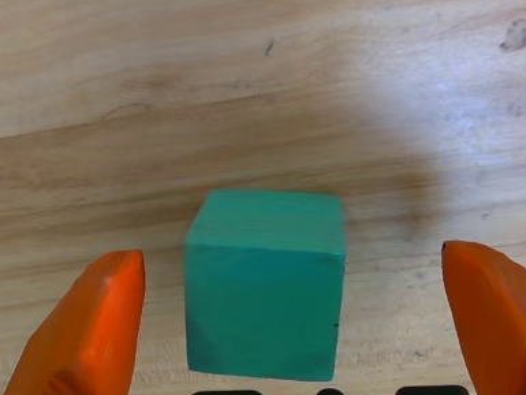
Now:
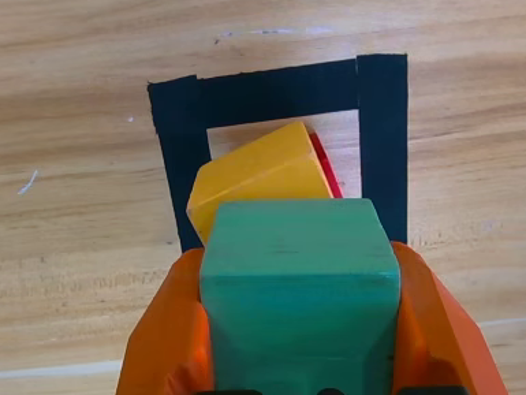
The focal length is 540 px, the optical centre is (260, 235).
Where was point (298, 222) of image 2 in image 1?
moved
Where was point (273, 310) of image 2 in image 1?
moved
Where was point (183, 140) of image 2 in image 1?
out of view
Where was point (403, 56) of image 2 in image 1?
out of view
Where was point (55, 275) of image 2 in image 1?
out of view
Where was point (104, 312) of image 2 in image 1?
out of view
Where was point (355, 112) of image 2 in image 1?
out of view
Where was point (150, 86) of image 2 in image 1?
out of view
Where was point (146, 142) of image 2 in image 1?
out of view
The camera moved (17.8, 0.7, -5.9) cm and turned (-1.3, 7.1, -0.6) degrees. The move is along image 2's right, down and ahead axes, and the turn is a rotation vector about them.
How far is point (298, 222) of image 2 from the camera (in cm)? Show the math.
In image 1: it moved, so can't triangulate
Estimated depth ≈ 12.7 cm
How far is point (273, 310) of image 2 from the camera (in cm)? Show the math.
In image 1: it moved, so can't triangulate
Estimated depth ≈ 11.2 cm
